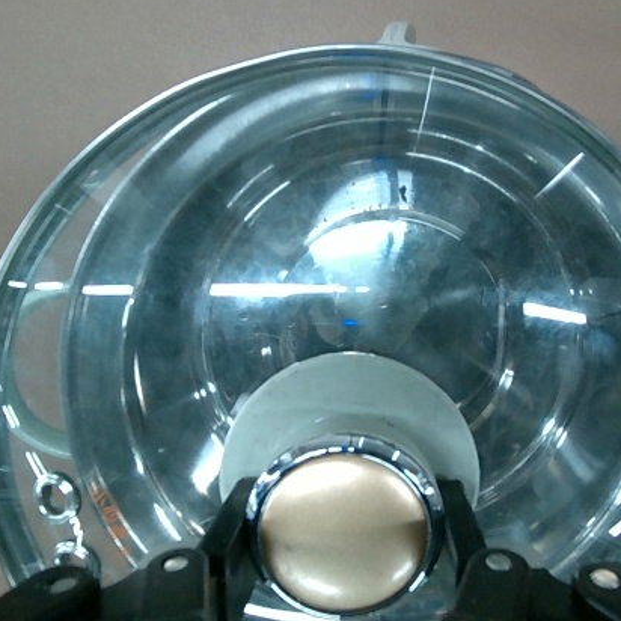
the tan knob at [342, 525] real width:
4 centimetres.
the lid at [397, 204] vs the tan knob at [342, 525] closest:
The tan knob.
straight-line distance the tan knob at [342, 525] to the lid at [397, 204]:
11 centimetres.
